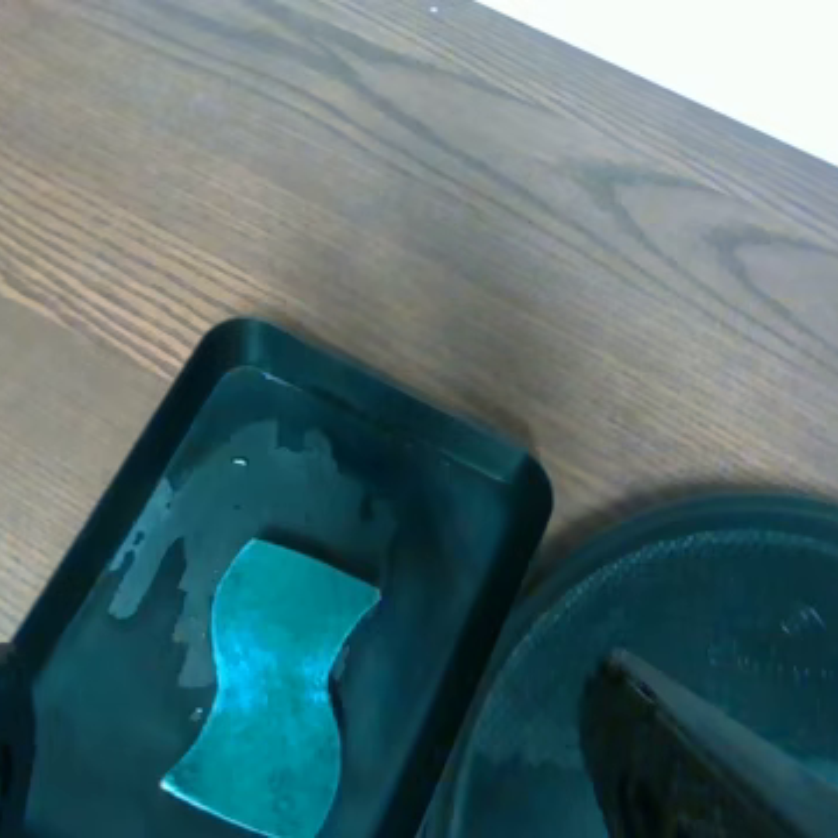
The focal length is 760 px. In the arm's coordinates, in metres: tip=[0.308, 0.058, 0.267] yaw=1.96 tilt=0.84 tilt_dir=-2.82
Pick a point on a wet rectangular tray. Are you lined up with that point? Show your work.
Wet rectangular tray: pixel (292, 455)
Going straight down, the gripper lands at: (258, 709)
Error right in the image ≈ 0.013 m
Error up in the image ≈ 0.124 m
Image right, in the arm's axes = (cos(yaw), sin(yaw)) = (cos(1.96), sin(1.96)) = (-0.379, 0.925)
Image up, in the arm's axes = (-sin(yaw), cos(yaw)) = (-0.925, -0.379)
Move = error right × image right + error up × image up = 0.013 × (-0.379, 0.925) + 0.124 × (-0.925, -0.379) = (-0.120, -0.035) m
New position = tip + move = (0.308, 0.058) + (-0.120, -0.035) = (0.188, 0.023) m
Distance to move = √((-0.120)² + (-0.035)²) = 0.125 m
Lined up (within 0.02 m)? 0.125 ≥ 0.02, so no
